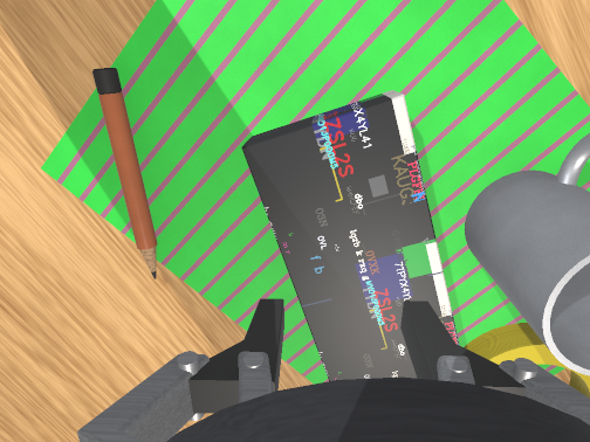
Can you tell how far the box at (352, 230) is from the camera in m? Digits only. 0.228
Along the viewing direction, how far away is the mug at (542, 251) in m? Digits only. 0.178
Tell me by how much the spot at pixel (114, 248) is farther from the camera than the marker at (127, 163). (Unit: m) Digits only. 0.041
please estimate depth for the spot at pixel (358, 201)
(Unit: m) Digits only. 0.221
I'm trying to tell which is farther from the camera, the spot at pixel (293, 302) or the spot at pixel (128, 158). spot at pixel (293, 302)
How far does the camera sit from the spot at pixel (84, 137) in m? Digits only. 0.255
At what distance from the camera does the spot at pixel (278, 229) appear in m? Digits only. 0.230
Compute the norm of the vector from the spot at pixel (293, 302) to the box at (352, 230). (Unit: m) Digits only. 0.090
